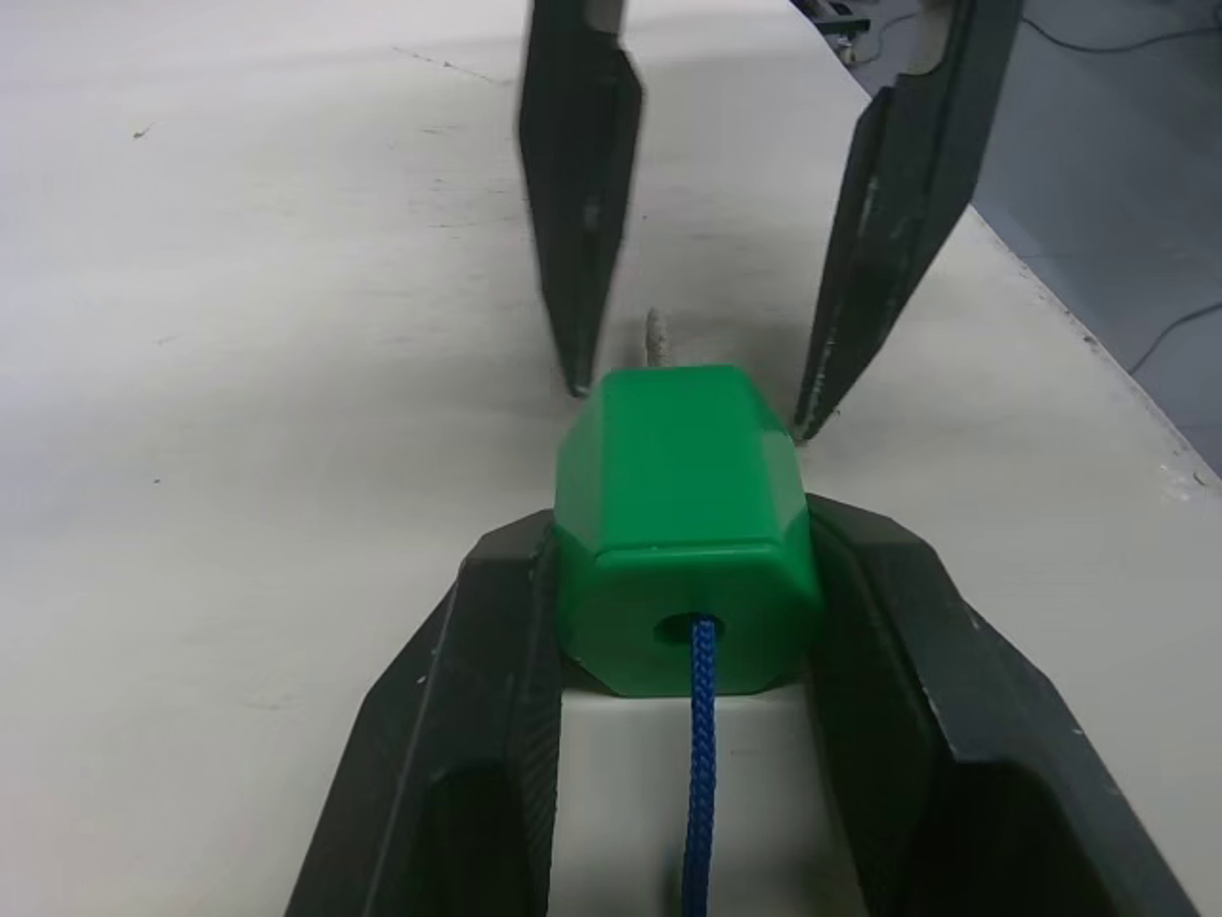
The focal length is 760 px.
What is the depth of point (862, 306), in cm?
10.5
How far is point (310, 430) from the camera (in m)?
0.124
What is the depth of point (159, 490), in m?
0.118
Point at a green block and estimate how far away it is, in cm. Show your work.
Position in the image: (684, 505)
Endpoints: (559, 536), (811, 526)
Apparent span = √((811 - 559)² + (536 - 526)²) = 252 px
Actual span ≈ 2.8 cm
Distance = focal length × actual span / apparent span = 760 × 2.8 / 252 = 8.4 cm
